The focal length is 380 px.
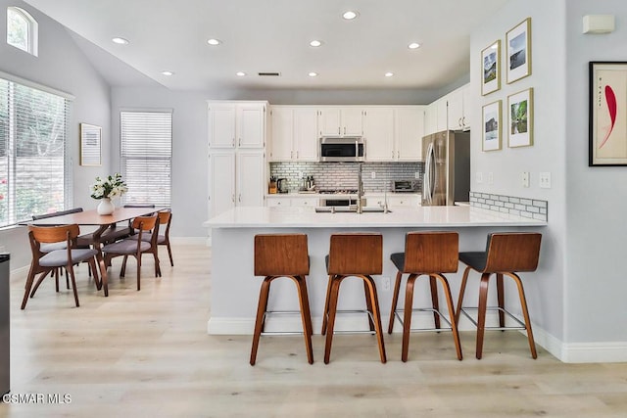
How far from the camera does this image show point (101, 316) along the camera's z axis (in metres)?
3.30

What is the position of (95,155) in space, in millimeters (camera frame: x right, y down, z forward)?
(-3589, -887, 6332)

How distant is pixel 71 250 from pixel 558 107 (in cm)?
419

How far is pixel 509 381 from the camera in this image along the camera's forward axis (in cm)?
223

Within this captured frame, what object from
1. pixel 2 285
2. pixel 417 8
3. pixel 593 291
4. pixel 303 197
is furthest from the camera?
pixel 303 197

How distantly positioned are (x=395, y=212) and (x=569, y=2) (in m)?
1.88

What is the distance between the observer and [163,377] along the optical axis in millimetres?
2277

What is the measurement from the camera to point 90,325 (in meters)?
3.10

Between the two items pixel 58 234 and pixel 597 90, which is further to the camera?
pixel 58 234

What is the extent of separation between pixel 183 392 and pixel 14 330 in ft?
5.93

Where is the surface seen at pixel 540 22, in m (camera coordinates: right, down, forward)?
(1.56, -1.29, 2.65)

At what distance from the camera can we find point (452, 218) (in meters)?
2.88

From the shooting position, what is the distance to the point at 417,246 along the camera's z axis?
243cm

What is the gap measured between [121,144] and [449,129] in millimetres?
5440

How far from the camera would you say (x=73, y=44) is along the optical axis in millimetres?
5773

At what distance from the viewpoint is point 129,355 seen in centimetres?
256

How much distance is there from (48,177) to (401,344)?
534cm

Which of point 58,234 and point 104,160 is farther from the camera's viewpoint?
point 104,160

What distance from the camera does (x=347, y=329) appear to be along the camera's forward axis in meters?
2.94

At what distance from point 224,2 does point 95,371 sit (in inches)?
111

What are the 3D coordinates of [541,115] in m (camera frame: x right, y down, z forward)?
(1.57, -0.65, 2.66)

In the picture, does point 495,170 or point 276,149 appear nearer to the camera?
point 495,170

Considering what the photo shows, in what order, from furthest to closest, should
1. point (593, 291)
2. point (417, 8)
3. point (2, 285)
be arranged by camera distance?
point (417, 8) > point (593, 291) > point (2, 285)
